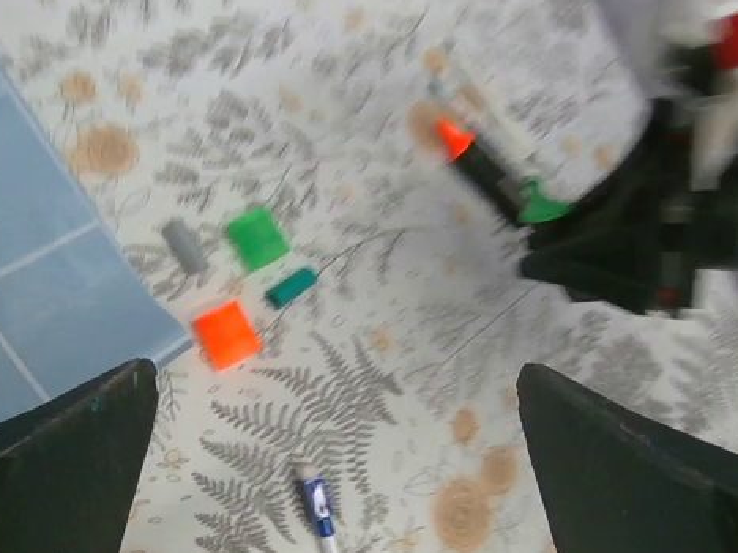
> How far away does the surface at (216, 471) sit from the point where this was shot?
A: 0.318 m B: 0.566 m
A
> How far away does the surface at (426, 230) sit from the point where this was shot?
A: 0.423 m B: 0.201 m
A
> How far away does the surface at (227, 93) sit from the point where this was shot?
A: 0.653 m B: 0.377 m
B
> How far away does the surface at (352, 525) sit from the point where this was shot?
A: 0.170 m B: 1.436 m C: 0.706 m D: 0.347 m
D
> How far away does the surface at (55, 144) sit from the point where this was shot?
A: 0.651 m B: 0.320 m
B
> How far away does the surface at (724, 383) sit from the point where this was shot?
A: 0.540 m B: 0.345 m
A
